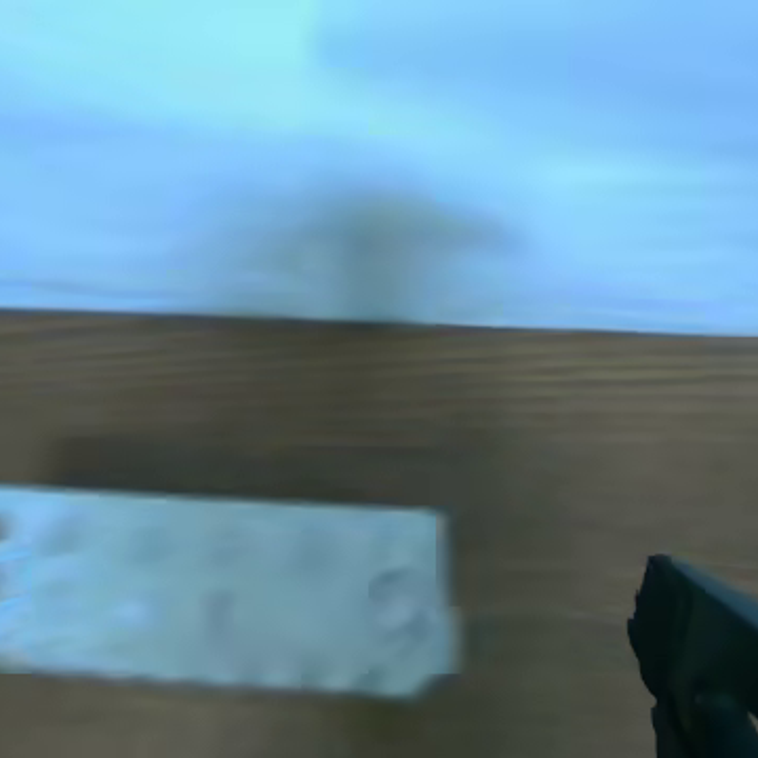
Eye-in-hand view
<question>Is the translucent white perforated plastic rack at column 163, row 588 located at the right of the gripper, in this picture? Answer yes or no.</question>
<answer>No.</answer>
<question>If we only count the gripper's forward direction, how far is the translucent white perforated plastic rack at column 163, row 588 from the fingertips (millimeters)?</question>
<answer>Approximately 89mm.</answer>
